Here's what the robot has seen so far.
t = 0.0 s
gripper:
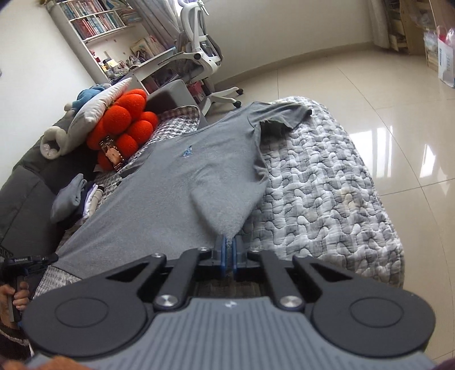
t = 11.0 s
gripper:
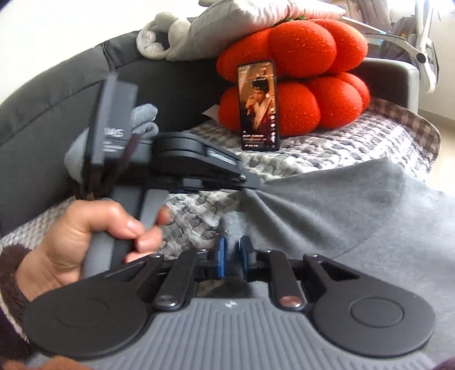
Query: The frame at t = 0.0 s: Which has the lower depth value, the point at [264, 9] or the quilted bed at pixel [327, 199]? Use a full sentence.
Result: Between the point at [264, 9] and the quilted bed at pixel [327, 199], the one that comes first in depth is the quilted bed at pixel [327, 199].
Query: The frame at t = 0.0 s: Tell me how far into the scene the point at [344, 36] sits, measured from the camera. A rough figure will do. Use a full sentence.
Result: Along the camera's viewing axis, the point at [344, 36] is 1553 mm out.
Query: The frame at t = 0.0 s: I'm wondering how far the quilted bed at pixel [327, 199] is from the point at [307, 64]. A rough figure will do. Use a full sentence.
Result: A string stretched from the point at [307, 64] to the quilted bed at pixel [327, 199] would measure 2100 mm.
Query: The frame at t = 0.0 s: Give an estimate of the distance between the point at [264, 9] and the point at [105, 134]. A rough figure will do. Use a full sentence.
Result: As the crow flies, the point at [264, 9] to the point at [105, 134] is 1998 mm.
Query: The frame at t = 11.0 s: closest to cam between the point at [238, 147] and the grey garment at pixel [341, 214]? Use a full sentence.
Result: Between the point at [238, 147] and the grey garment at pixel [341, 214], the one more in the foreground is the grey garment at pixel [341, 214].
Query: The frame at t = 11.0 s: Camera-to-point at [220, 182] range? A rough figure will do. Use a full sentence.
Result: The z-distance from the camera to the point at [220, 182] is 196 mm.
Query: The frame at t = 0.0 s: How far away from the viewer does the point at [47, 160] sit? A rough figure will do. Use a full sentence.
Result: From the lens, the point at [47, 160] is about 813 mm away.
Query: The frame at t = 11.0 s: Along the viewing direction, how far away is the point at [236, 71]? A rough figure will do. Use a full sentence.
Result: The estimated depth of the point at [236, 71] from the camera is 353 mm.
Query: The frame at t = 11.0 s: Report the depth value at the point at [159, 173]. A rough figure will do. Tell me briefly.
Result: The scene depth at the point at [159, 173] is 162 mm.
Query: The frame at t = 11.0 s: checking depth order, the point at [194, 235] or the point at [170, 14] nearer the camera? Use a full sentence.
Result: Checking the point at [194, 235] against the point at [170, 14], the one with less depth is the point at [194, 235].
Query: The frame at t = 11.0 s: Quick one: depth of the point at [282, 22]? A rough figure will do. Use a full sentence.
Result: Along the camera's viewing axis, the point at [282, 22] is 337 mm out.
